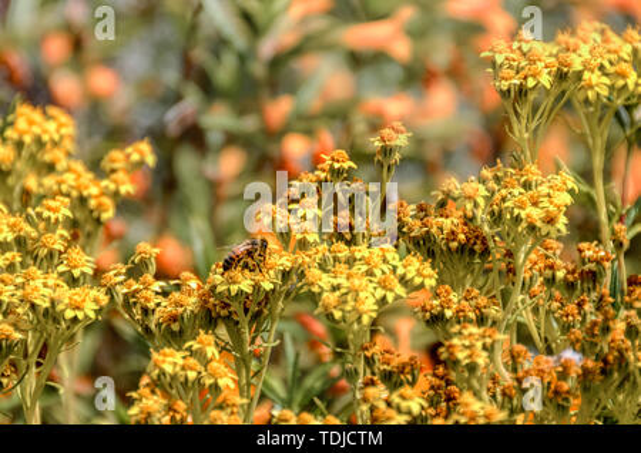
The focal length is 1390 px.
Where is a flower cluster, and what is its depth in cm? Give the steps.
Position in the image: (187, 386)
Edges: (133, 401), (234, 375)
Size in the image = √((234 − 133)² + (401 − 375)²) = 104 px
True size ≈ 2.7 cm
Distance = focal length × true size / size in the image = 1390 × 2.7 / 104 = 36.1 cm
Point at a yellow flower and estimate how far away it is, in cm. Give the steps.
Position in the image: (81, 302)
Edges: (56, 306), (107, 299)
Size in the image = √((107 − 56)² + (306 − 299)²) = 51 px
True size ≈ 1.4 cm
Distance = focal length × true size / size in the image = 1390 × 1.4 / 51 = 38.2 cm
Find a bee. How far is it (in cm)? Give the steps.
Position in the image: (247, 255)
Edges: (222, 267), (267, 245)
Size in the image = √((267 − 222)² + (267 − 245)²) = 50 px
True size ≈ 1.4 cm
Distance = focal length × true size / size in the image = 1390 × 1.4 / 50 = 38.9 cm
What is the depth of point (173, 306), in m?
0.38
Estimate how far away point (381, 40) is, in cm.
56.7
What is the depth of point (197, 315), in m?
0.38
